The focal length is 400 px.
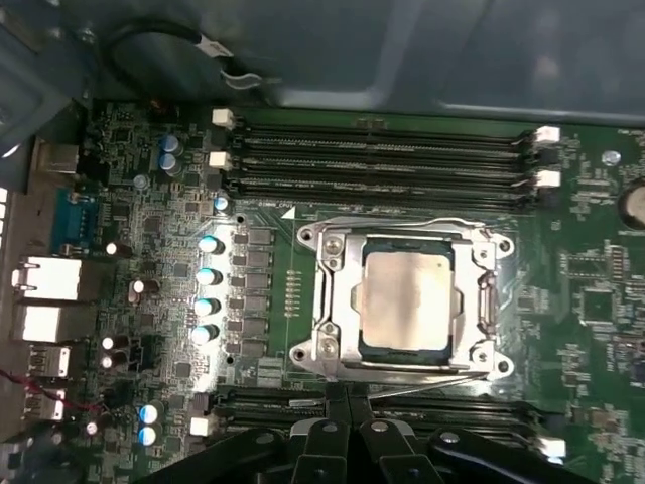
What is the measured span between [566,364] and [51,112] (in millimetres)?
241

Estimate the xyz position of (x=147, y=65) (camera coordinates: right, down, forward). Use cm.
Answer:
(-7.2, -7.6, 16.5)

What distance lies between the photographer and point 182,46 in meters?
0.154

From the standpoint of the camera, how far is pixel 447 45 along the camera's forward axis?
0.475ft

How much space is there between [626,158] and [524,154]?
2.17 inches

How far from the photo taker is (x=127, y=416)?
18.1 centimetres

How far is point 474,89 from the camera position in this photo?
173 mm

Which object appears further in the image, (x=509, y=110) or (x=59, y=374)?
(x=509, y=110)

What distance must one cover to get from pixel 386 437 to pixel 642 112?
0.631 ft

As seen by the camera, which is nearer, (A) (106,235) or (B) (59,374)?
(B) (59,374)

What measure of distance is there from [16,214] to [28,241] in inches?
0.49

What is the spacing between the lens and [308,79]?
179mm

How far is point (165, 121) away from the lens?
0.644 ft

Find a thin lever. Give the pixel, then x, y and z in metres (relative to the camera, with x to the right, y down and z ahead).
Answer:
[428, 387], at (0.050, 0.064, 0.182)

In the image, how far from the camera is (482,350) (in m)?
0.177

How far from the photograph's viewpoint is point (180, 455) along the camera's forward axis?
0.180m

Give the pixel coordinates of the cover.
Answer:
[483,304]

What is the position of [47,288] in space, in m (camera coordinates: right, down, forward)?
(-0.109, 0.017, 0.159)
